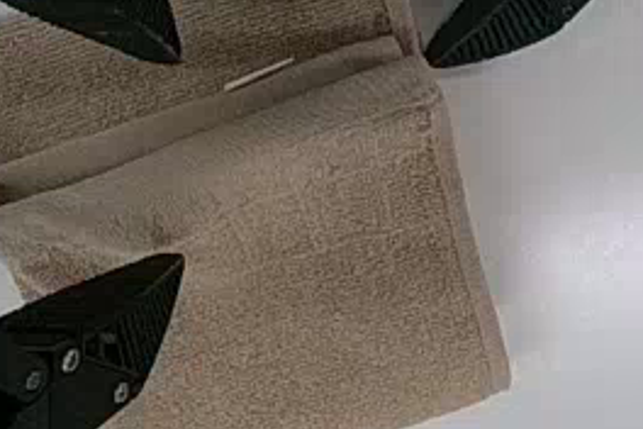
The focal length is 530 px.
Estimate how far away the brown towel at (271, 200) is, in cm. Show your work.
Actual span ≈ 20.2 cm
Edge pixels: (17, 277), (451, 147)
Span in pixels = √((451 - 17)² + (277 - 147)²) = 453 px
Depth = focal length · actual span / span in pixels = 530 · 20.2 / 453 = 23.6 cm
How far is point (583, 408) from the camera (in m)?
0.32
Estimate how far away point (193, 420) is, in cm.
24.9
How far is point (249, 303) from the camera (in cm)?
24.6
